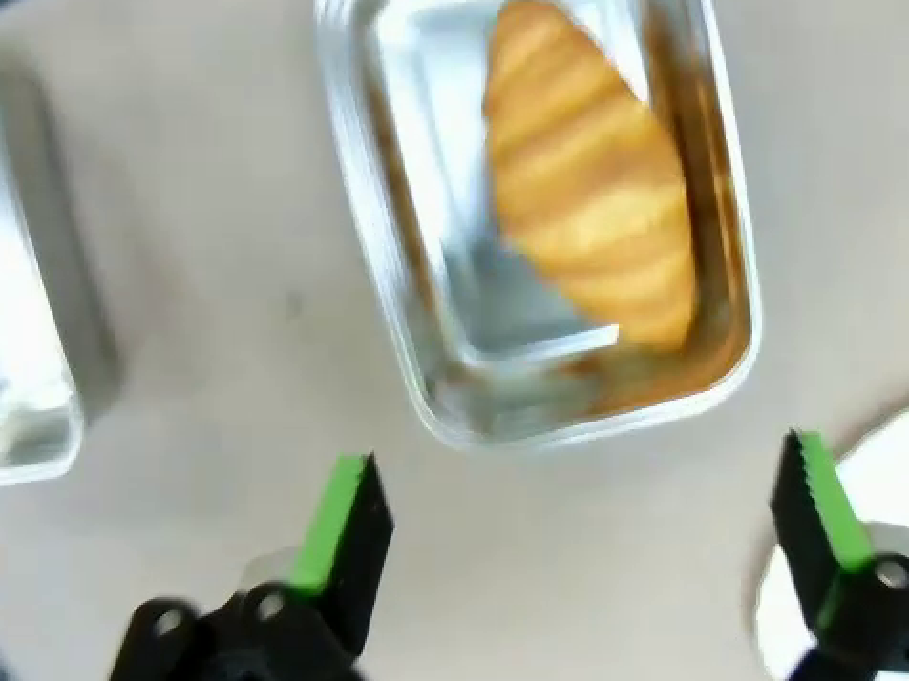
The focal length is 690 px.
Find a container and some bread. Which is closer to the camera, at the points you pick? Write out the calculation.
Container: pixel (508, 369), depth ≈ 28.4 cm
Bread: pixel (585, 165), depth ≈ 23.1 cm
Comparison: 23.1 < 28.4
Answer: bread
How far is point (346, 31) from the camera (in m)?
0.212
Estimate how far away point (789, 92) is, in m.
0.275
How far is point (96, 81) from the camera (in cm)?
25.1
